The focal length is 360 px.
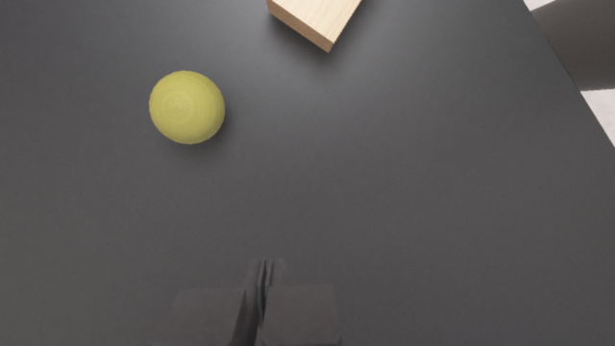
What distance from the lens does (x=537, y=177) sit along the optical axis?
0.826 ft

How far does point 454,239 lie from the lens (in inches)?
10.13

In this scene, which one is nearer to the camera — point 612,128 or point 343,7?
point 343,7

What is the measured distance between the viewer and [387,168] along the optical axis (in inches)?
9.73

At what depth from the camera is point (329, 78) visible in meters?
0.236

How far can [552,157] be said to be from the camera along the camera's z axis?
25.0 cm

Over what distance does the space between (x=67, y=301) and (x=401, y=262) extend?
0.239 meters

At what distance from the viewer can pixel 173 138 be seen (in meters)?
0.208

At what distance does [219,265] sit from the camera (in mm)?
255

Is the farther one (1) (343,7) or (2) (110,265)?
(2) (110,265)

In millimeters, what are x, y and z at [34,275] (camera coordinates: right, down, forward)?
(-191, 71, 252)

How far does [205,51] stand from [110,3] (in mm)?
64

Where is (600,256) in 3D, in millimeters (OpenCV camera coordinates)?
(214, 61, 263)

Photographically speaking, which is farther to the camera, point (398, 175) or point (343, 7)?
point (398, 175)

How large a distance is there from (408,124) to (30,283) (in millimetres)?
285

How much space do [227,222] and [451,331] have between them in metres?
0.184

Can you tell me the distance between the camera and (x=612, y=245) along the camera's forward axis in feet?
0.860
